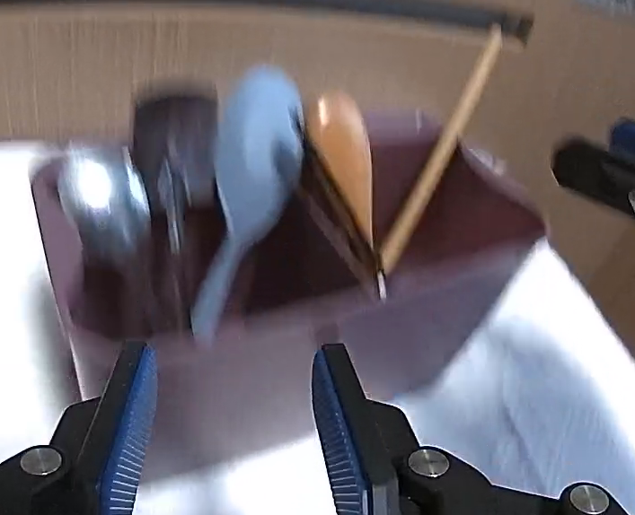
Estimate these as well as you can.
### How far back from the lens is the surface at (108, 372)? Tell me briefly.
5.3 inches.

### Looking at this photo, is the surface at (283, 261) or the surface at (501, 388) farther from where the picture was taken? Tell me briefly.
The surface at (501, 388), by depth.

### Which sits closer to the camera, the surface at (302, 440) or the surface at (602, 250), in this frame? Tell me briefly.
The surface at (302, 440), I think.

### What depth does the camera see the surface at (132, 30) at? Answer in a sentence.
The surface at (132, 30) sits about 12.4 inches away.

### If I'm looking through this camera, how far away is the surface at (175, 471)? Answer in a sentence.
The surface at (175, 471) sits about 7.8 inches away.

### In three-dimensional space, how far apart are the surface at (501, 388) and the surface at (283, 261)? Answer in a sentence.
They're about 5.9 inches apart.

